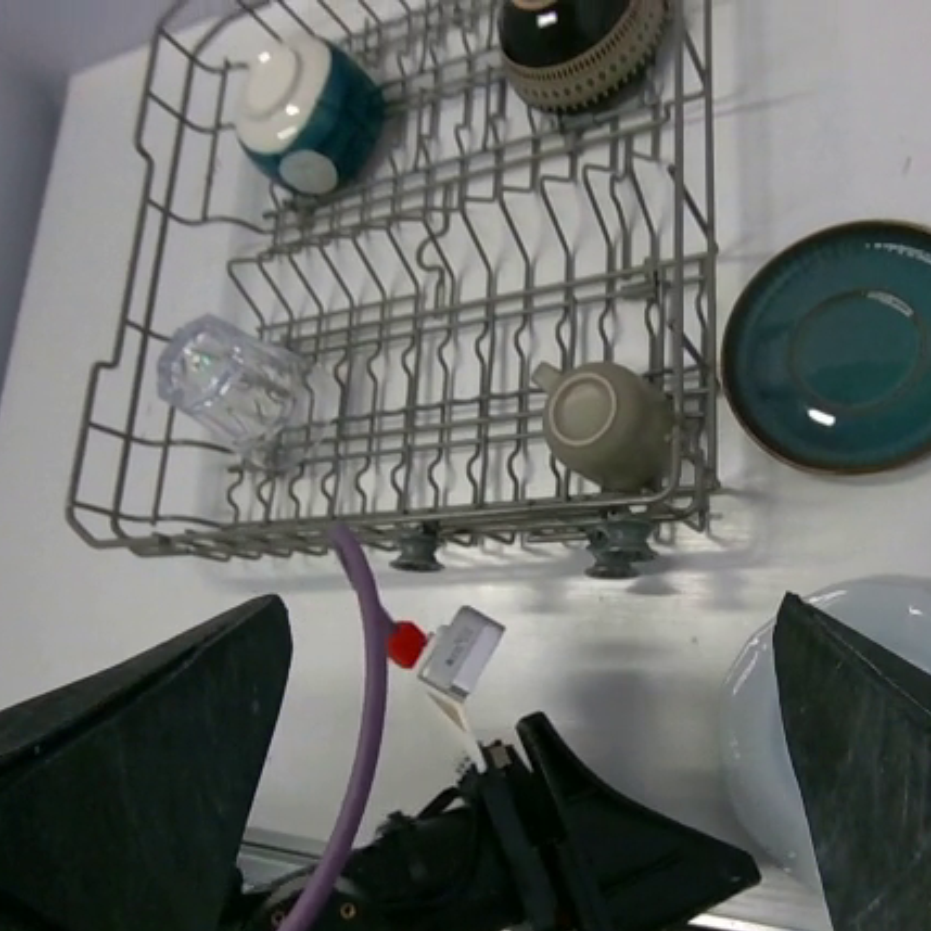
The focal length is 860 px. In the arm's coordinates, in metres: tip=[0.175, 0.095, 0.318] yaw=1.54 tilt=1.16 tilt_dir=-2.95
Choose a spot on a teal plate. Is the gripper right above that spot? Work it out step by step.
Teal plate: at (866, 337)
Spot straight below the gripper: (840, 687)
Error right in the picture ~ 0.026 m
Error up in the picture ~ 0.181 m
Picture right, in the arm's axes = (cos(yaw), sin(yaw)) = (cos(1.54), sin(1.54)) = (0.031, 1.000)
Picture up, in the arm's axes = (-sin(yaw), cos(yaw)) = (-1.000, 0.031)
Move = error right * picture right + error up * picture up = 0.026 * (0.031, 1.000) + 0.181 * (-1.000, 0.031) = (-0.180, 0.032) m
Target = tip + move = (0.175, 0.095) + (-0.180, 0.032) = (-0.005, 0.127) m
Distance to move = sqrt((-0.180)**2 + 0.032**2) = 0.183 m
Lined up (within 0.02 m)? 0.183 >= 0.02, so no
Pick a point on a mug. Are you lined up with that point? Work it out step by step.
Mug: at (610, 424)
Spot straight below the gripper: (840, 687)
Error right in the picture ~ -0.095 m
Error up in the picture ~ 0.131 m
Picture right, in the arm's axes = (cos(yaw), sin(yaw)) = (cos(1.54), sin(1.54)) = (0.031, 1.000)
Picture up, in the arm's axes = (-sin(yaw), cos(yaw)) = (-1.000, 0.031)
Move = error right * picture right + error up * picture up = -0.095 * (0.031, 1.000) + 0.131 * (-1.000, 0.031) = (-0.134, -0.091) m
Target = tip + move = (0.175, 0.095) + (-0.134, -0.091) = (0.041, 0.004) m
Distance to move = sqrt((-0.134)**2 + (-0.091)**2) = 0.162 m
Lined up (within 0.02 m)? 0.162 >= 0.02, so no
